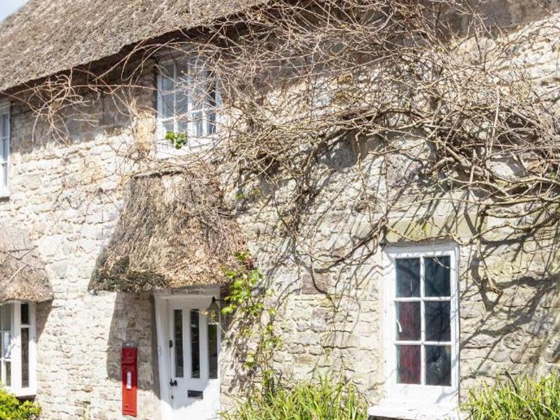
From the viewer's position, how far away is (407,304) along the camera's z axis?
29.2ft

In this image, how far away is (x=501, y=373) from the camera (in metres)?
7.91

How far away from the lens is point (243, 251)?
33.8 feet

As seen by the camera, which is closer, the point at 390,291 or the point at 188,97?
the point at 390,291

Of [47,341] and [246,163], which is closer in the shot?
[246,163]

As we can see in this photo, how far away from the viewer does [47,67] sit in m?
12.9

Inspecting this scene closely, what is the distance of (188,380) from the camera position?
1130 cm

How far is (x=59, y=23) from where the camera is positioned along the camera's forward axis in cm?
1424

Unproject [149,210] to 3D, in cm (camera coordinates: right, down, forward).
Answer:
(-134, 0, 1037)

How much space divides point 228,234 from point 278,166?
93 cm

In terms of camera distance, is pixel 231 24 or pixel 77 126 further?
pixel 77 126

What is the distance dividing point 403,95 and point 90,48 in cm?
501

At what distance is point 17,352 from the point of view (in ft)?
44.8

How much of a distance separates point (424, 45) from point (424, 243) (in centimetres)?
183

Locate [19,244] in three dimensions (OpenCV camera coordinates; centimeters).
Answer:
(-341, 44, 1343)

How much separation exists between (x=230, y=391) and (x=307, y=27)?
154 inches

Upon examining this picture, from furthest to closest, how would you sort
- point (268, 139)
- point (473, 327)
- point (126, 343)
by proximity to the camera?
point (126, 343) > point (268, 139) > point (473, 327)

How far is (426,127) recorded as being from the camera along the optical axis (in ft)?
27.7

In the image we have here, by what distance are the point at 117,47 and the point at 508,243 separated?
5.74 metres

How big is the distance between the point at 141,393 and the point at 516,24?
633 cm

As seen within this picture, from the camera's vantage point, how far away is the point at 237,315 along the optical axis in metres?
10.3

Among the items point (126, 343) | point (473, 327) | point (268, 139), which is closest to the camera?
point (473, 327)

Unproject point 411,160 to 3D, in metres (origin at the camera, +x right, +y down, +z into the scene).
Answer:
(1.21, -0.45, 8.79)
